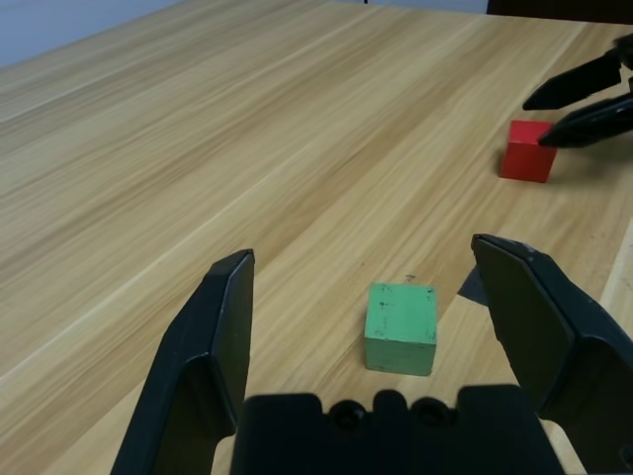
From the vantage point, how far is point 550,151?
0.335 m

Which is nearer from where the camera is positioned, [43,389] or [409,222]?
[43,389]

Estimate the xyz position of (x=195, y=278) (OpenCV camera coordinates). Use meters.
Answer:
(-0.099, 0.032, 0.318)

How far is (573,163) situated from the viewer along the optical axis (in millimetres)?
373

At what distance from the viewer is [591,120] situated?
11.74 inches

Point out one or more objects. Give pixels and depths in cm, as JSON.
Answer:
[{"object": "green block", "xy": [401, 328], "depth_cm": 22.8}]

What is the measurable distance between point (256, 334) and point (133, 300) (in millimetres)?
107

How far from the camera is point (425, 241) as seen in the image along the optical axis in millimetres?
328

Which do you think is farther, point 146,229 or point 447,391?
point 146,229

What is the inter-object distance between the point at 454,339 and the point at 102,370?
0.788 ft

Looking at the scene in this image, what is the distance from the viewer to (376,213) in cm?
35.6

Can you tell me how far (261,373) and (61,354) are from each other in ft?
0.478

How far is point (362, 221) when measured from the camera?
0.350 metres

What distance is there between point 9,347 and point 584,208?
46.8 cm

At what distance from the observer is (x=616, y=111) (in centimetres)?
28.7

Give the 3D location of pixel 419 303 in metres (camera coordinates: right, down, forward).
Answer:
(0.063, 0.039, 0.239)

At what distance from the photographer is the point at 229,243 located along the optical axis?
34.3 cm

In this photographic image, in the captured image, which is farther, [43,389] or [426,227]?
[426,227]
